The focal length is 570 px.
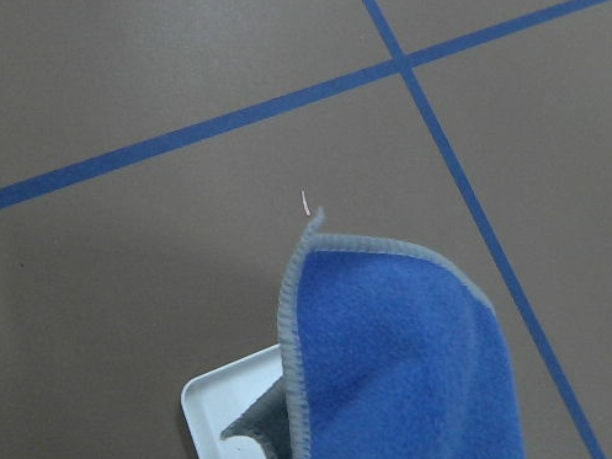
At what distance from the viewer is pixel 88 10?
0.320 metres

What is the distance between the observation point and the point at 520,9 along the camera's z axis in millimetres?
441

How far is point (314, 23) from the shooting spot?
37.2cm

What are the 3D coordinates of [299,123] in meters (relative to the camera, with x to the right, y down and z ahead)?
(-0.004, -0.065, 0.351)

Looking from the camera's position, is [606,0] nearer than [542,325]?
No

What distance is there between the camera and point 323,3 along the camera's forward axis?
0.378m

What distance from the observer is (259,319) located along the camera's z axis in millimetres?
316

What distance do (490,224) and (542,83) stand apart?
12.8 centimetres

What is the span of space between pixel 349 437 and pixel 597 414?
298 millimetres

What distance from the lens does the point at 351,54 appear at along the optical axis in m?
0.377

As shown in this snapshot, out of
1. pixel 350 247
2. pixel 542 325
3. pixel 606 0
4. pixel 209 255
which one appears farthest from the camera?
pixel 606 0

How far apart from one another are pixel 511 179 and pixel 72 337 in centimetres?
29.7

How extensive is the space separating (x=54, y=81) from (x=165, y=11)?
3.11 inches

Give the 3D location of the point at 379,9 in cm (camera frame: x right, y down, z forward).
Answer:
(5.1, -15.2, 39.4)

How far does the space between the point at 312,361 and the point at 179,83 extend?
226mm

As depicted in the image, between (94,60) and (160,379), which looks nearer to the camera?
(160,379)

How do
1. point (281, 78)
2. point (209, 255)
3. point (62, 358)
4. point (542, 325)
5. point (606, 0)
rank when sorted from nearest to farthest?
point (62, 358), point (209, 255), point (281, 78), point (542, 325), point (606, 0)

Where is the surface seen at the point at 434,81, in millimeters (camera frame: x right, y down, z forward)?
(88, -102, 395)

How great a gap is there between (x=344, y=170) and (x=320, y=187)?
0.067 feet

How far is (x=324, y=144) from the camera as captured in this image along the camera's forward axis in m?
0.354

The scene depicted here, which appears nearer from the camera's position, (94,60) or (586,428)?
(94,60)

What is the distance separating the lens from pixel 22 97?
29.7 centimetres

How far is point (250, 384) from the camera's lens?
1.007 ft
